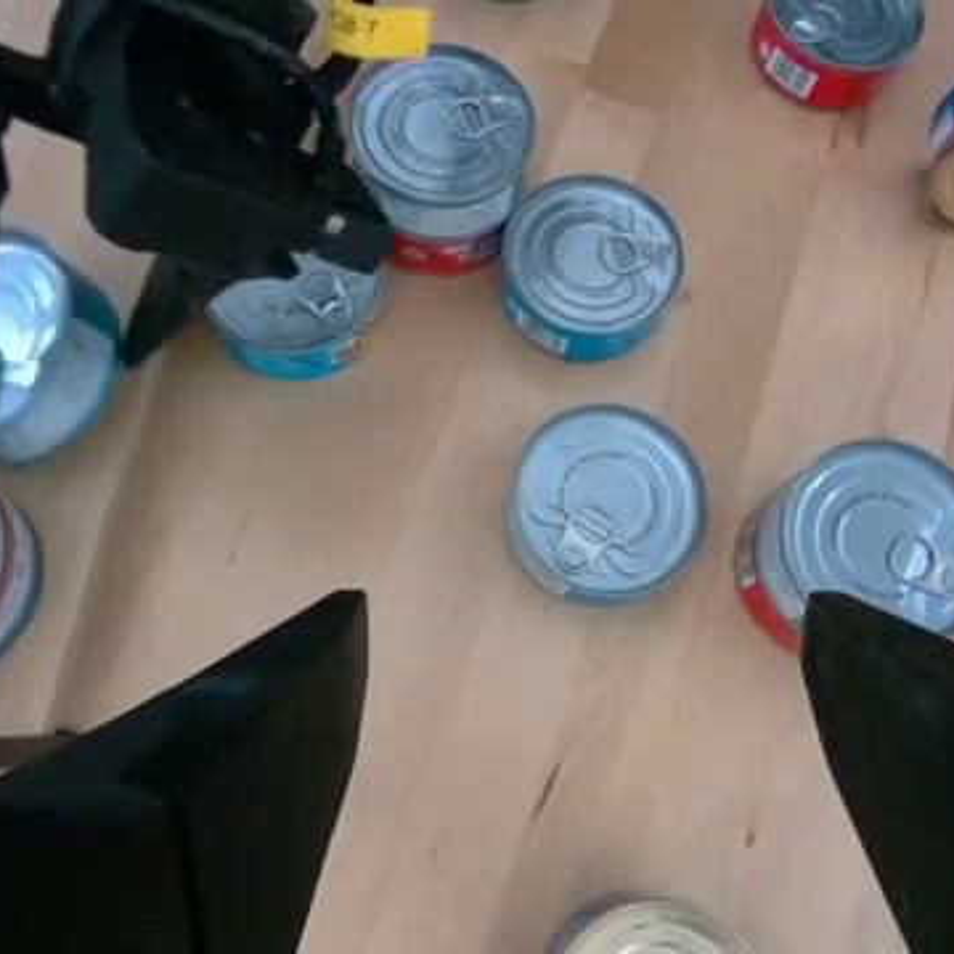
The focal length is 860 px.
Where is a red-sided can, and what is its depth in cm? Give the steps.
Position in the image: (830, 43)
Edges: (753, 55), (907, 55)
Size in the image = 907 − 753 = 154 px
Physical size ≈ 7.9 cm
Distance = focal length × physical size ÷ size in the image = 860 × 7.9 ÷ 154 = 44.1 cm
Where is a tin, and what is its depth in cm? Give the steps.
Position in the image: (594, 250)
Edges: (593, 176), (593, 361)
Size in the image = 361 − 176 = 185 px
Physical size ≈ 9.1 cm
Distance = focal length × physical size ÷ size in the image = 860 × 9.1 ÷ 185 = 42.3 cm
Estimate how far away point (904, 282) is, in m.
0.449
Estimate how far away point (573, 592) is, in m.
0.361
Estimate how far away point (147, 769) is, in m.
0.062
